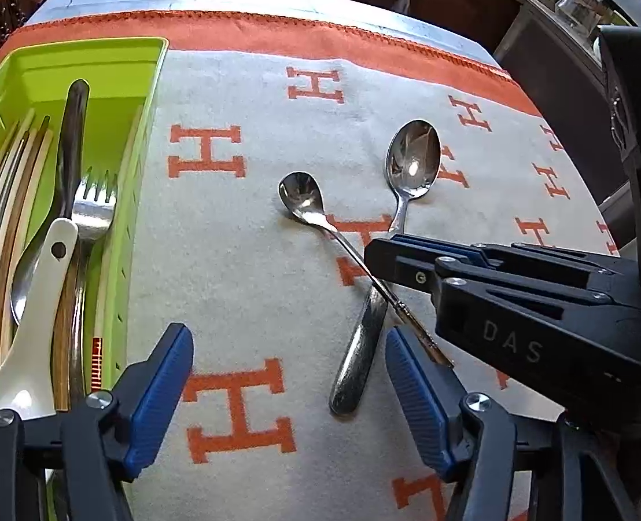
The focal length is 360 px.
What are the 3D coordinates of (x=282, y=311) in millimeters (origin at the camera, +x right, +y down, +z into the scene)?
(-18, 25, 170)

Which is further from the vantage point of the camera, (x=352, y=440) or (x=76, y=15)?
(x=76, y=15)

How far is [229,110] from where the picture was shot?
0.22 m

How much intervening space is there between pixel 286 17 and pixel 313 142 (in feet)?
0.63

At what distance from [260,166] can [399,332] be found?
0.14 meters

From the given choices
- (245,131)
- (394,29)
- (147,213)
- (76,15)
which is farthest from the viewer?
(394,29)

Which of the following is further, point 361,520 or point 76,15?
point 76,15

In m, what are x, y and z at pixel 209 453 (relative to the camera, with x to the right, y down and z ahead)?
(-0.045, 0.083, 0.130)

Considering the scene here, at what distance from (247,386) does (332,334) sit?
0.160 feet

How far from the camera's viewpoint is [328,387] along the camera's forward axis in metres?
0.16

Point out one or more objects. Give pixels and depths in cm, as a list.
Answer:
- fork (94, 204): 13.8 cm
- green tray (14, 68): 14.1 cm
- white ceramic spoon (22, 351): 10.3 cm
- H-patterned cloth (228, 90): 23.1 cm

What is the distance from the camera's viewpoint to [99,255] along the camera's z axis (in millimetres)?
146

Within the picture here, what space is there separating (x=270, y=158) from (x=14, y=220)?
156 mm

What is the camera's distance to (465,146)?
0.29 m

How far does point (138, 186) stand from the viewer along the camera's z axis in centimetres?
15.8

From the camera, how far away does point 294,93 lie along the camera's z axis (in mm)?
250

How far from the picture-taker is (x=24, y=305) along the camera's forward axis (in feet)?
0.37

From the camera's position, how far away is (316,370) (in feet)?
0.53
